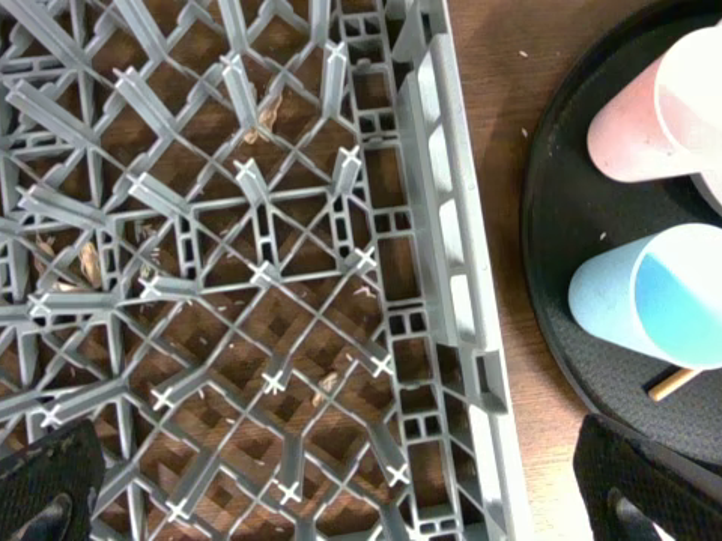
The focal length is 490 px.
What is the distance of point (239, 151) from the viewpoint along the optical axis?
32.3 cm

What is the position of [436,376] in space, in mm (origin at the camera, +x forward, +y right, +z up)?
(320, 49, -69)

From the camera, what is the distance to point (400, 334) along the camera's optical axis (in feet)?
1.053

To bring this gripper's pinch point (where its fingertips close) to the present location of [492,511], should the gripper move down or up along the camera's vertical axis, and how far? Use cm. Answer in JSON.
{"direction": "down", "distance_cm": 9.6}

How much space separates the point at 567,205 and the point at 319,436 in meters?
0.234

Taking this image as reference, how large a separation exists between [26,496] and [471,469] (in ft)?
0.976

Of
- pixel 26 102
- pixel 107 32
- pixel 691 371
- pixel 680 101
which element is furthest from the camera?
pixel 691 371

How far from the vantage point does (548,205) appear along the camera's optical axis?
34.6 centimetres

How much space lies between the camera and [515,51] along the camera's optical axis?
1.162 ft

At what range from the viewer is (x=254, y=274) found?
31.6 cm

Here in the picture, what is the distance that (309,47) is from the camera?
1.055ft

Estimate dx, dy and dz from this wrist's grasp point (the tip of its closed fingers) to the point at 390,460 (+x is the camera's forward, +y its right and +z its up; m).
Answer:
(0.154, 0.019, -0.063)

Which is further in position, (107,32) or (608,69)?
(608,69)

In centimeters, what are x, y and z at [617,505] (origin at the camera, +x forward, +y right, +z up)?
(8.4, 4.4, -4.0)

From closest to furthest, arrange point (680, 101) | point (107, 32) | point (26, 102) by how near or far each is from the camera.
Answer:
point (26, 102) < point (680, 101) < point (107, 32)

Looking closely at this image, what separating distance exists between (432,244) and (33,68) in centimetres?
28.3

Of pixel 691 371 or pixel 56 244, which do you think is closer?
pixel 56 244

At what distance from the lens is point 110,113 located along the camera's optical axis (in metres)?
0.309

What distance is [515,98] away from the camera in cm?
35.2

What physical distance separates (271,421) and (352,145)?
0.191 m

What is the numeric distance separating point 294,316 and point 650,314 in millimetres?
232

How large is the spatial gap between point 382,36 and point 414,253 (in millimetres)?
148

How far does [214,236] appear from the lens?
308mm

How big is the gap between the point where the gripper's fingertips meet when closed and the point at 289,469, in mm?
172

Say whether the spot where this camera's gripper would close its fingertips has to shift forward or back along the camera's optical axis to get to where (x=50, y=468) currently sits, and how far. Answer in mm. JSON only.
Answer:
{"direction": "back", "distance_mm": 18}

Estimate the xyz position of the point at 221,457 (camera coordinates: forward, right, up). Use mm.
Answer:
(304, -88, -118)
